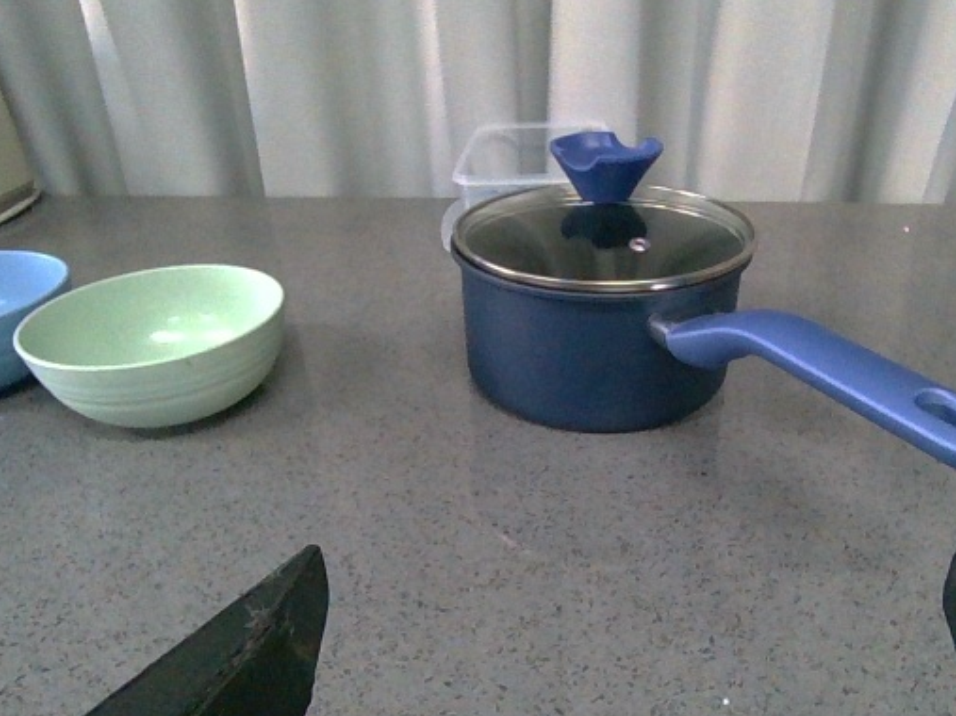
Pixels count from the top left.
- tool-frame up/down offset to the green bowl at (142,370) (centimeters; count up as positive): -9.9
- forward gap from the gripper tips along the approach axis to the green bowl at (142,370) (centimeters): 24.4
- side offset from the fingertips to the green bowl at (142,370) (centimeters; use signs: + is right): -21.2
